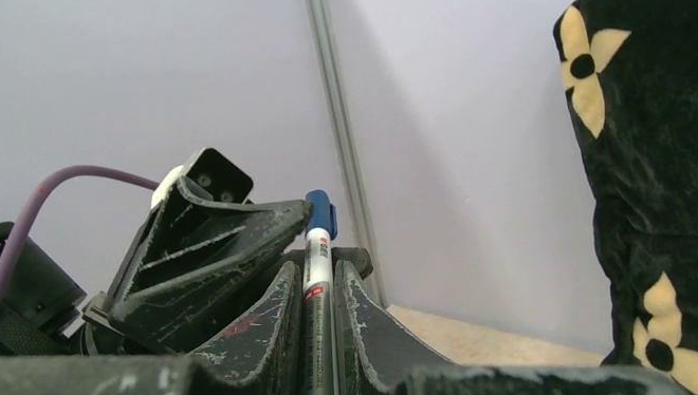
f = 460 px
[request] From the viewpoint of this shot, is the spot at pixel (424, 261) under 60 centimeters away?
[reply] no
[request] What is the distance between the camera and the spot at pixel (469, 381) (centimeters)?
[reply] 3.3 centimeters
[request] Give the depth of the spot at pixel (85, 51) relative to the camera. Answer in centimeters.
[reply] 64.5 centimeters
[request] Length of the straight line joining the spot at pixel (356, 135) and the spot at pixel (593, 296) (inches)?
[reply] 21.1 inches
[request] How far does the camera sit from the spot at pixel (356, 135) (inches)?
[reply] 38.8 inches
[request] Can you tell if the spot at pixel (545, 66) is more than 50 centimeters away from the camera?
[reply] yes
